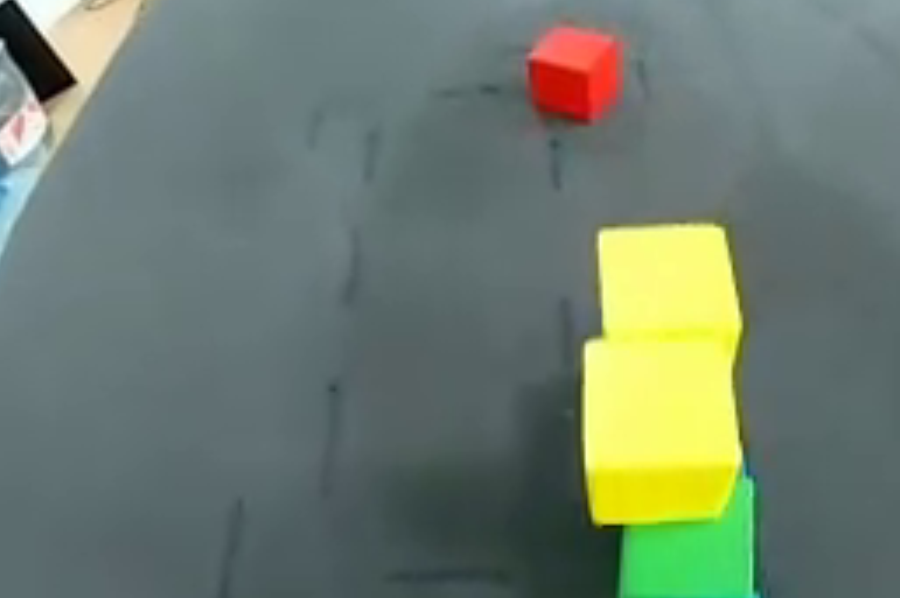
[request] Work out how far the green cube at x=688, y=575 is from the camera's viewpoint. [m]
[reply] I'd say 0.157 meters.
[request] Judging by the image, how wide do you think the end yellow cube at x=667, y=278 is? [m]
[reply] Somewhere near 0.030 meters.
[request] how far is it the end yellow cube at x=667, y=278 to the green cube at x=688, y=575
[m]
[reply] Roughly 0.066 meters in a straight line.
